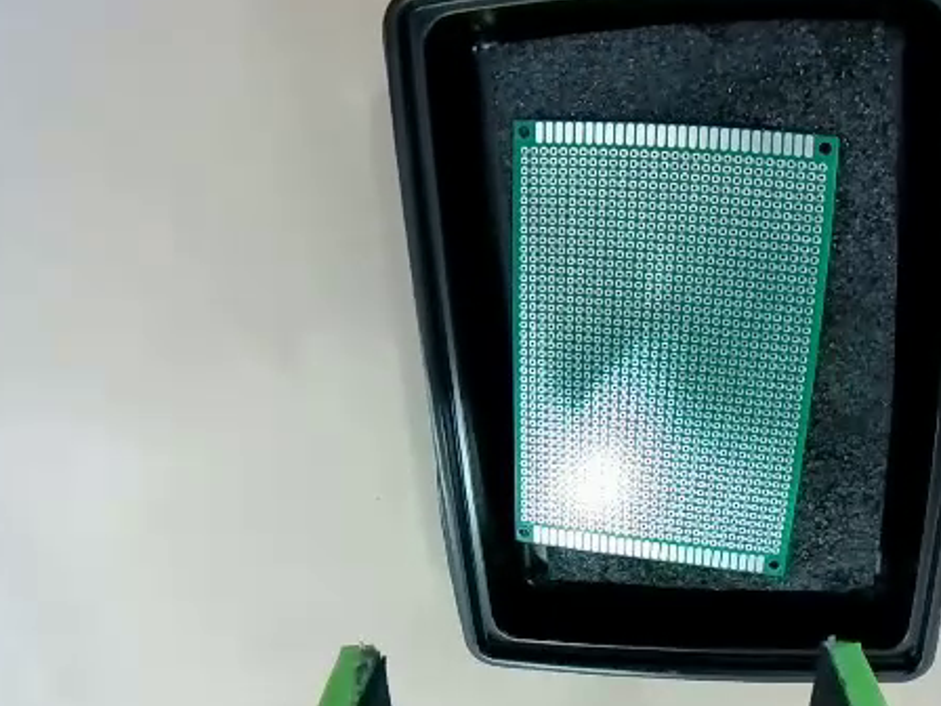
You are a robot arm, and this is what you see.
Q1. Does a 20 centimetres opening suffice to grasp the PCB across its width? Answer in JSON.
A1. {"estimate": true}

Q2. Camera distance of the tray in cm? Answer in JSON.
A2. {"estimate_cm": 19}

